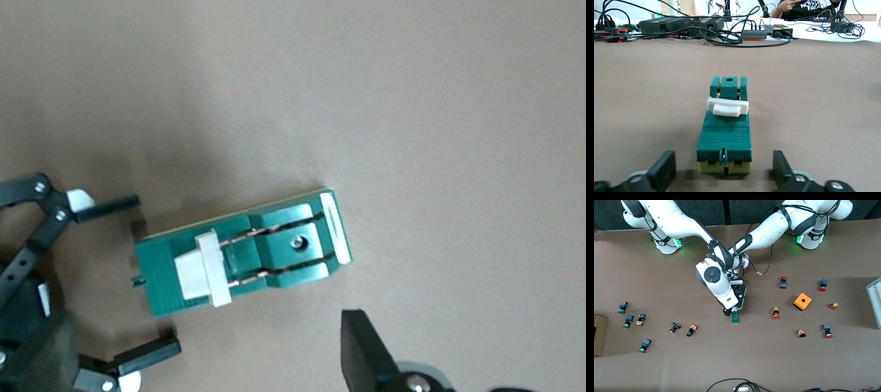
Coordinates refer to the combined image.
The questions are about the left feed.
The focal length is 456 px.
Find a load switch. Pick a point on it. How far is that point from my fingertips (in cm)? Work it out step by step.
Where the fingertips would meet: pixel (206, 325), depth ≈ 16.4 cm
Load switch: pixel (239, 257), depth ≈ 25.4 cm
Ahead = object depth - fingertip depth = 25.4 - 16.4 = 9.0 cm
Right of the fingertips ≈ 1.3 cm
Down from the fingertips ≈ -0.5 cm
Total distance = √(ahead² + right² + down²) = √(9.0² + 1.3² + (-0.5)²) = 9.1 cm
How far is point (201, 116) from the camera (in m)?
0.287
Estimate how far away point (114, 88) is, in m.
0.288
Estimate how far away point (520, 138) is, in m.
0.287
